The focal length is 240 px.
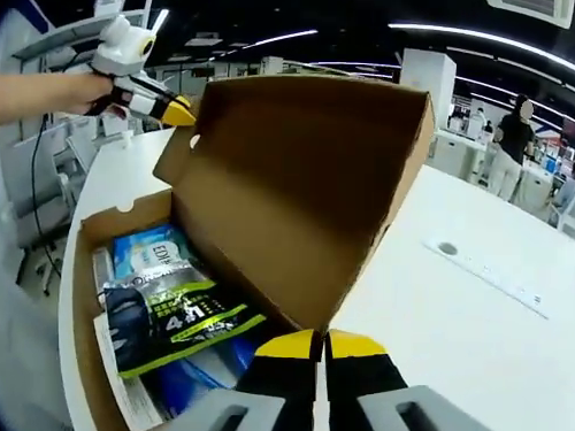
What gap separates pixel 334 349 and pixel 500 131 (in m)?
2.780

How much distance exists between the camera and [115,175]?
0.657 metres

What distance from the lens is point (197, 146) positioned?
1.013 ft

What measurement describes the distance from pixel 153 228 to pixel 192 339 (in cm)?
23.2

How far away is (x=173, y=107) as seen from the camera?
0.269 metres

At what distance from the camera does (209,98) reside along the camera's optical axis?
287mm

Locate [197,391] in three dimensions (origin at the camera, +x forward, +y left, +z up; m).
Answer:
(0.124, 0.066, -0.117)

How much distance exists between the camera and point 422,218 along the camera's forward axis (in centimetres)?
46.4

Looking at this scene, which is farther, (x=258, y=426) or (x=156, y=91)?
(x=156, y=91)

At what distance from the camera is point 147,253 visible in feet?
0.923

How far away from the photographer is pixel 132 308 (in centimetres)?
16.9

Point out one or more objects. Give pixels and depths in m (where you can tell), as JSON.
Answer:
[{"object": "shoe box", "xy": [94, 332]}, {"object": "white counter", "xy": [503, 344], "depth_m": 0.181}, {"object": "green-and-black packet", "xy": [169, 315], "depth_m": 0.168}]

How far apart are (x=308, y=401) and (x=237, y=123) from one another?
0.864 feet

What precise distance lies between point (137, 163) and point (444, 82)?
18.653 ft

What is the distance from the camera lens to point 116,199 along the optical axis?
1.630ft

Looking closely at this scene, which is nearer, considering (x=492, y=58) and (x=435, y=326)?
(x=435, y=326)

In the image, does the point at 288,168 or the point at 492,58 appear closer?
the point at 288,168

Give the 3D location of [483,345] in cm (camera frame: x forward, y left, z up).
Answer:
(18.9, -23.2, -15.9)
